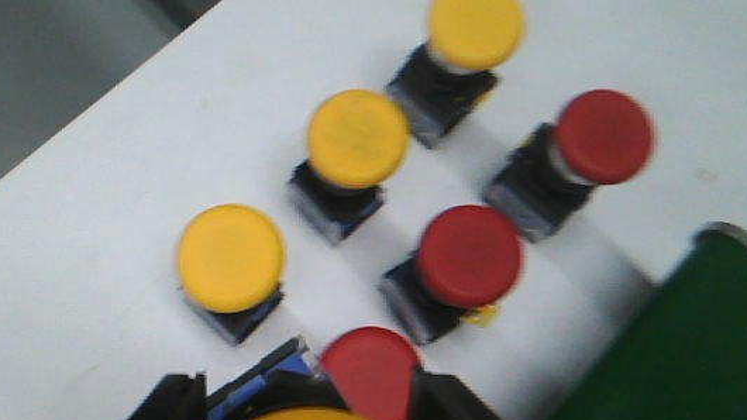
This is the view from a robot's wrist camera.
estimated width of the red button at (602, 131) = 3.6 centimeters.
